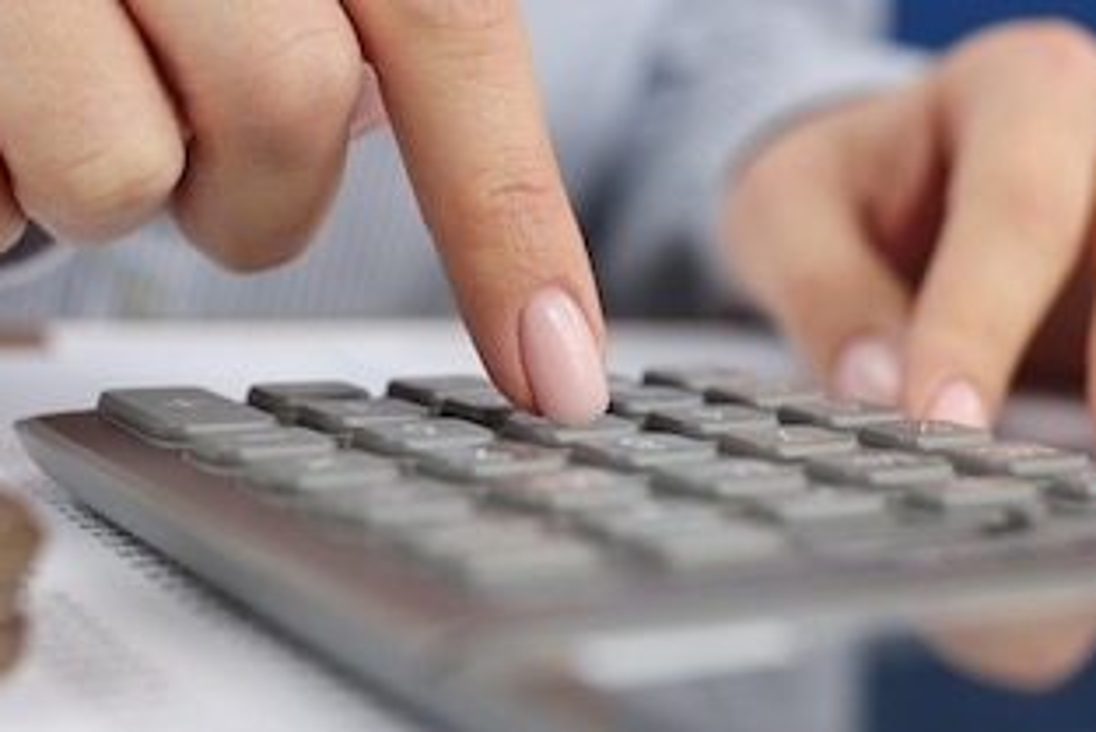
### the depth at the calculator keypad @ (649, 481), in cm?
Around 32 centimetres

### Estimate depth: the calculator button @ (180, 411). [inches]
Around 14 inches

